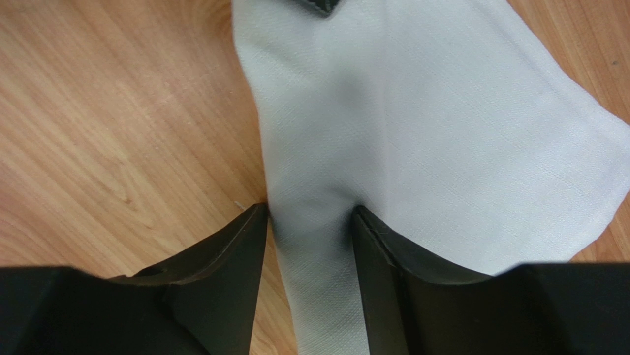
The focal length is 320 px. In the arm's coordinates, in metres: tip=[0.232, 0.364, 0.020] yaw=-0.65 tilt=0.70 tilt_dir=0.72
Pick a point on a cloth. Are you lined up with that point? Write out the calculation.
Cloth: pixel (431, 124)
Spot straight below the gripper: (309, 213)
Gap right in the picture ≈ 0.062 m
Gap up in the picture ≈ 0.039 m
Picture right, in the arm's axes = (cos(yaw), sin(yaw)) = (cos(-0.65), sin(-0.65)) = (0.796, -0.605)
Picture up, in the arm's axes = (-sin(yaw), cos(yaw)) = (0.605, 0.796)
Move = gap right · picture right + gap up · picture up = 0.062 · (0.796, -0.605) + 0.039 · (0.605, 0.796) = (0.073, -0.006) m
Target = tip + move = (0.232, 0.364) + (0.073, -0.006) = (0.305, 0.358) m
Distance to move = √(0.073² + (-0.006)²) = 0.073 m
Lined up (within 0.02 m)? 0.073 ≥ 0.02, so no
